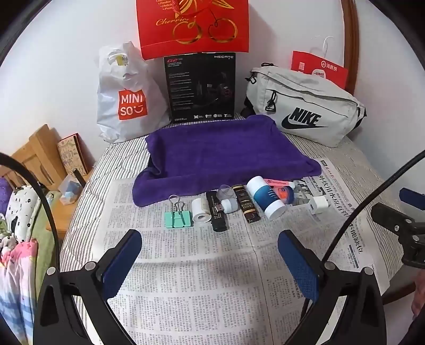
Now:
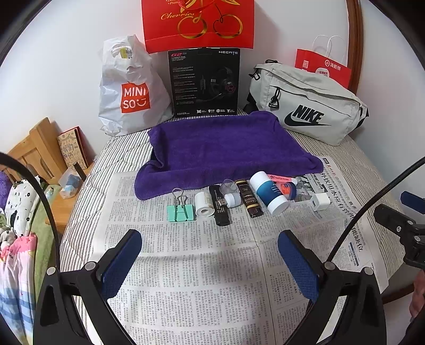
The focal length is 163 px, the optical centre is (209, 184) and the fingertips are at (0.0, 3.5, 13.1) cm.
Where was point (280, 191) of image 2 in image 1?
[277, 196]
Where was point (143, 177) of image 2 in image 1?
[141, 184]
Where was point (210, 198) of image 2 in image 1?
[207, 204]
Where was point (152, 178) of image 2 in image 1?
[149, 185]
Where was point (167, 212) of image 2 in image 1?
[164, 218]
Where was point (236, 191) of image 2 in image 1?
[232, 196]
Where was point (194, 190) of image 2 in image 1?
[191, 197]
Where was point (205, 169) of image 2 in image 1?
[202, 175]
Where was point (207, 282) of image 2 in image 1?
[204, 288]
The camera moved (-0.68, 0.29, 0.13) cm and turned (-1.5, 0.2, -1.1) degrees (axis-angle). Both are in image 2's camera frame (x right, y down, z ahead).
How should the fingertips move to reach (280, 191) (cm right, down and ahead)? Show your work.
In image 1: (277, 196)
Lens distortion: small
With the camera's turn undone = (277, 196) rotated by (1.5, -0.2, 1.1) degrees = (276, 193)
Disparity in x = 276 - 280 = -4 px, too small to triangulate
Depth by eye ≈ 25.0 cm
Right of the camera ≈ 11.6 cm
Down from the camera ≈ 1.2 cm
From the fingertips = (right, down, depth) - fingertips = (11.6, 1.2, 25.0) - (0.0, 3.5, 13.1) = (11.6, -2.3, 11.9) cm
Is that point where the fingertips would close? no
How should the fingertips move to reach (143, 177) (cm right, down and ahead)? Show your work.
In image 1: (141, 184)
Lens distortion: small
With the camera's turn undone = (141, 184) rotated by (1.5, -0.2, 1.1) degrees = (140, 178)
Disparity in x = 140 - 143 = -3 px, too small to triangulate
Depth by eye ≈ 27.6 cm
Right of the camera ≈ -11.9 cm
Down from the camera ≈ -1.3 cm
From the fingertips = (right, down, depth) - fingertips = (-11.9, -1.3, 27.6) - (0.0, 3.5, 13.1) = (-11.9, -4.8, 14.5) cm
Is that point where the fingertips would close? no
